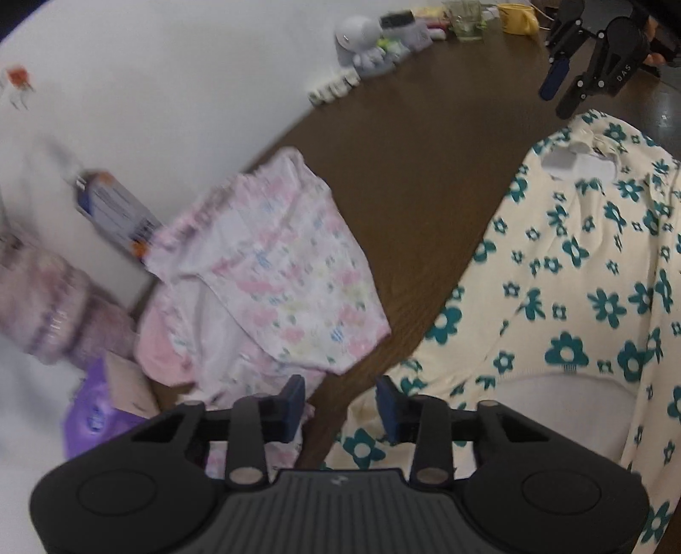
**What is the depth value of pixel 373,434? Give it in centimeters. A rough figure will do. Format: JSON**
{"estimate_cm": 17}

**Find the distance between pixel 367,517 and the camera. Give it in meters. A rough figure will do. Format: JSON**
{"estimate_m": 0.04}

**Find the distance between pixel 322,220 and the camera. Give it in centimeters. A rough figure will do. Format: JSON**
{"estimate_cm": 28}

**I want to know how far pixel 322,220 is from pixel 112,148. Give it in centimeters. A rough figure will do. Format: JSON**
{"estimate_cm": 33}

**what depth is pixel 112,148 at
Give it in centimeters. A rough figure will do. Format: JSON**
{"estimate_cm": 30}

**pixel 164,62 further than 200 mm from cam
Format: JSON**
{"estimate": true}

